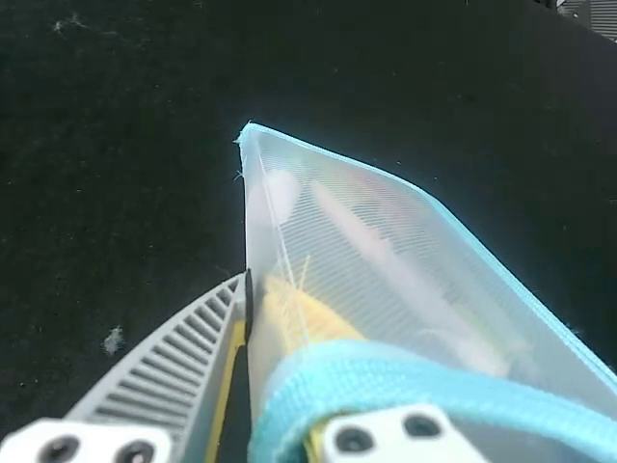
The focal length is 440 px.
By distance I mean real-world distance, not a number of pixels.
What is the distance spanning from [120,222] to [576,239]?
1.028ft

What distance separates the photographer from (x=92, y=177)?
0.815ft

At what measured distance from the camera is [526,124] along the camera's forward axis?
1.158 feet

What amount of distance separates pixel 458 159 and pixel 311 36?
142 millimetres

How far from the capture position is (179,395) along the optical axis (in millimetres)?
92

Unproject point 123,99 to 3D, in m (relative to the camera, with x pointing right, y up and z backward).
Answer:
(-0.107, 0.077, -0.271)

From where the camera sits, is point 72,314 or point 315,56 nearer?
point 72,314

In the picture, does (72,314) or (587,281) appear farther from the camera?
(587,281)

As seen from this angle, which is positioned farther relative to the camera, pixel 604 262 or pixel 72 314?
pixel 604 262

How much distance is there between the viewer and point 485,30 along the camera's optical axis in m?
0.382

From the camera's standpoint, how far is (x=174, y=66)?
0.289 m

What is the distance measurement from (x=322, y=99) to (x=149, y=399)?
0.257 meters

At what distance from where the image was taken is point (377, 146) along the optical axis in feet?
1.011

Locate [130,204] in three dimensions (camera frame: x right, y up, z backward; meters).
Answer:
(-0.094, 0.012, -0.248)

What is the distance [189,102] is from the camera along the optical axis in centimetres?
28.2

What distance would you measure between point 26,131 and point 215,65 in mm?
122

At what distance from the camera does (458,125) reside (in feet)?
1.097
